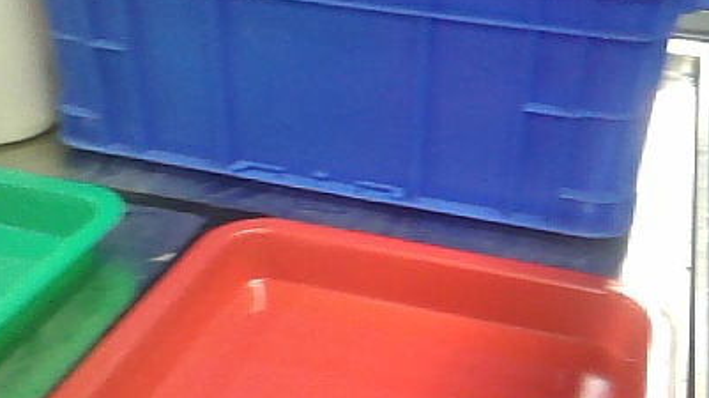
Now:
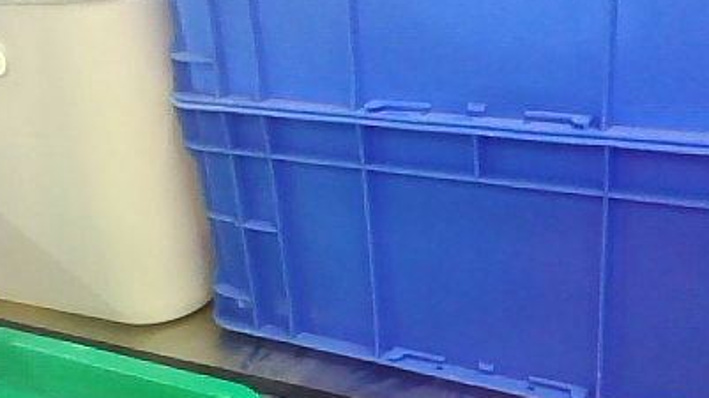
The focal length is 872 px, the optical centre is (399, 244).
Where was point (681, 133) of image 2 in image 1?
out of view
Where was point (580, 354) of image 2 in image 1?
[402, 159]
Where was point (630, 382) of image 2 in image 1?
[441, 182]
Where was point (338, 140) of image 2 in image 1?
out of view
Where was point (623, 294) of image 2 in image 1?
[437, 104]
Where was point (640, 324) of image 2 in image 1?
[451, 130]
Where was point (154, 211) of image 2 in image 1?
out of view
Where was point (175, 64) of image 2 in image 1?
out of view
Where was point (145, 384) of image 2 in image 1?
[4, 186]
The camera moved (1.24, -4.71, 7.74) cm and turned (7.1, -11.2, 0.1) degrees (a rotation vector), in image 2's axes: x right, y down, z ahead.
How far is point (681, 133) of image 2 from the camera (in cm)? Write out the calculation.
Same point in image 1: out of view, so can't triangulate
Estimated depth ≈ 41.6 cm
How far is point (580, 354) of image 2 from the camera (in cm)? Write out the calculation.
Same point in image 1: (402, 159)
Lens distortion: small
Corrected for the turn = (402, 159) rotated by (-7.1, 11.2, -0.1) degrees = (575, 267)
Parallax in y = 267 - 354 = -87 px
Pixels from centre = 267 - 244 = 23 px
Depth = (focal length * move down - pixels from centre * move ahead) / parallax = (872 * (-4.71) - 23 * 7.74) / (-87) = (-4107.12 - 178.02) / (-87) = -4285.14 / (-87) = 49.3 cm
